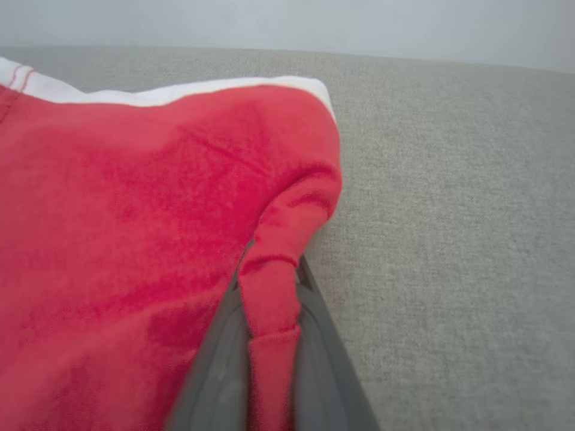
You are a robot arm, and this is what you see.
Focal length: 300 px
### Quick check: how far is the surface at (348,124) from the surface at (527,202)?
About 103mm.

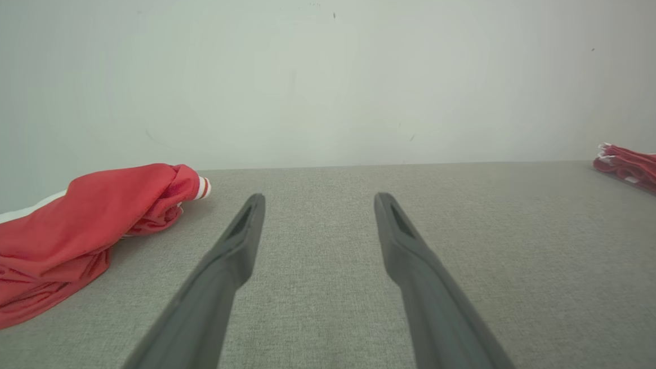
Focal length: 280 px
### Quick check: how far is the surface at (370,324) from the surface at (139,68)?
About 626mm.

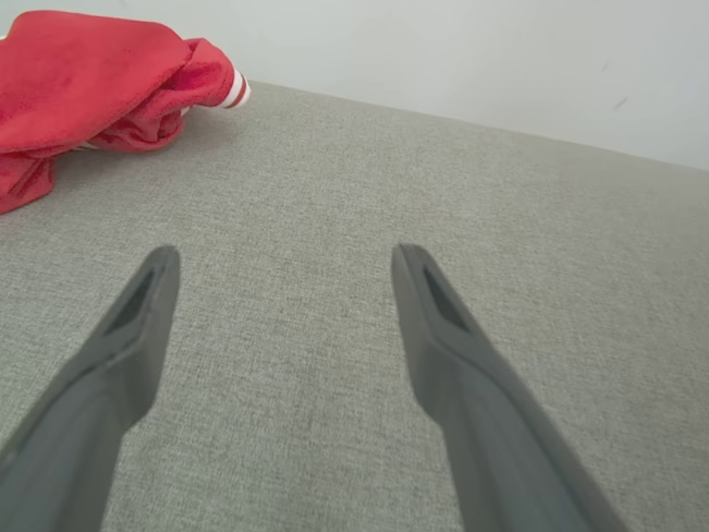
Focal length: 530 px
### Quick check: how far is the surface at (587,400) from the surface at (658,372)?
About 43mm.

